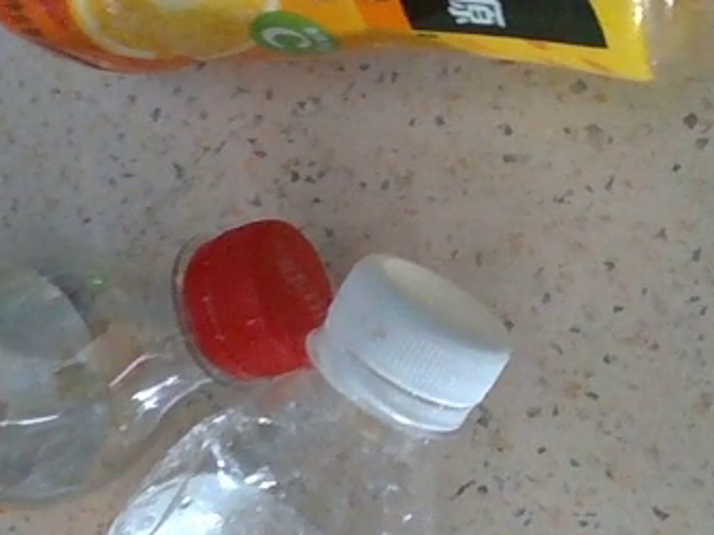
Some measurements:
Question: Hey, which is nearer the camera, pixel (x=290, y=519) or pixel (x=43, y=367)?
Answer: Pixel (x=290, y=519)

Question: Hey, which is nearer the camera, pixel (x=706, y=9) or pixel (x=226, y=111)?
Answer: Pixel (x=706, y=9)

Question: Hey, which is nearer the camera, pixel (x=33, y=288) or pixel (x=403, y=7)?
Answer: Pixel (x=403, y=7)

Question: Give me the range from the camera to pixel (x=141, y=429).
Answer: Approximately 0.211m

